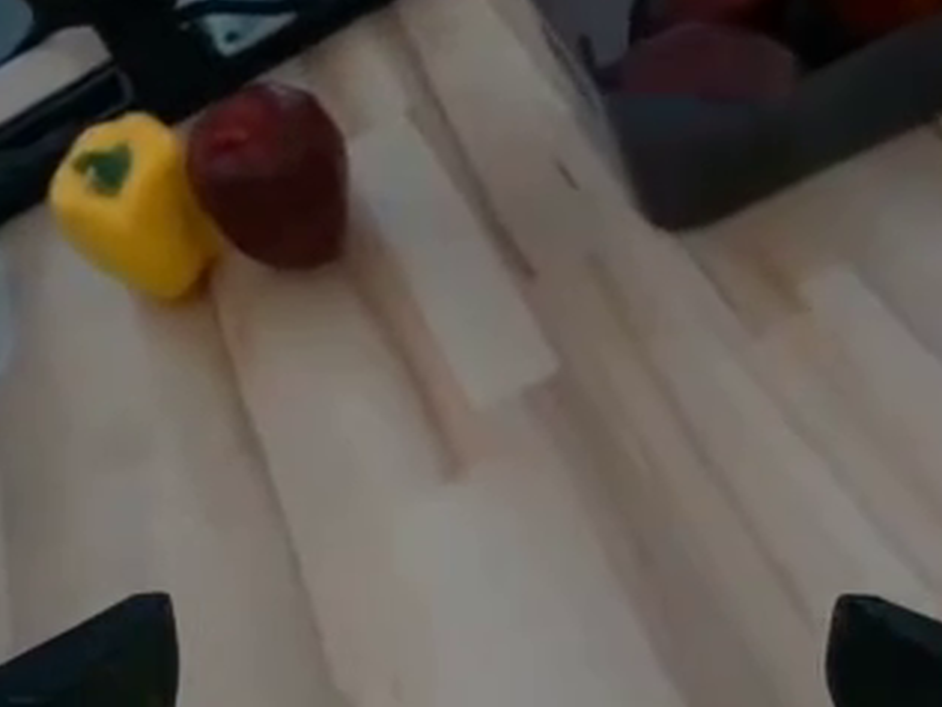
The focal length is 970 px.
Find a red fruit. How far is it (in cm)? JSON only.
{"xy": [266, 138], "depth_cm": 42.6}
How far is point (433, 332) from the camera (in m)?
0.441
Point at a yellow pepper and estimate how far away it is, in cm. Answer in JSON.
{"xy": [132, 222], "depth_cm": 46.2}
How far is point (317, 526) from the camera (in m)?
0.410
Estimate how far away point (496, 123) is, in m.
0.498
